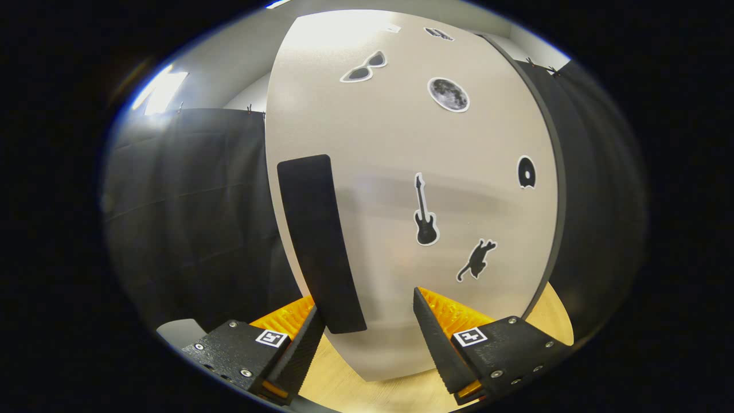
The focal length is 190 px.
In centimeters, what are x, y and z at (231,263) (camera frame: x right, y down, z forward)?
(-71.4, 28.8, 72.5)

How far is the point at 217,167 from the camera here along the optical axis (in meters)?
0.682

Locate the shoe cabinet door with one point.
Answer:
(401,149)

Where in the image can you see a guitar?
(421,215)

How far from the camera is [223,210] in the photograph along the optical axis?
72.1cm

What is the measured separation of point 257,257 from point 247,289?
22.0 cm

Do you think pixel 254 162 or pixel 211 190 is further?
pixel 254 162

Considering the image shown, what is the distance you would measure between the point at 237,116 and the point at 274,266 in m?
1.049

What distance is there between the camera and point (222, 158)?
70.1 cm

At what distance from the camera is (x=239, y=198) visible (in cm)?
80.8

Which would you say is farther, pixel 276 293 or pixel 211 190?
pixel 276 293

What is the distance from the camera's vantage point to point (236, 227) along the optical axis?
2.560 feet

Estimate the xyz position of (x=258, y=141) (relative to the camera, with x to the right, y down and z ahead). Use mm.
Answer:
(-680, -500, 900)

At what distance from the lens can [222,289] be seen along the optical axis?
637 mm

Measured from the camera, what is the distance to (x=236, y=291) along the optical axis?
710 mm

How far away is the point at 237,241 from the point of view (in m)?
0.773

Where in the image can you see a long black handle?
[318,241]

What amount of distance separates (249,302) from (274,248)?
0.397 m

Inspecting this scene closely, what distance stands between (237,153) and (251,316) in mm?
1043
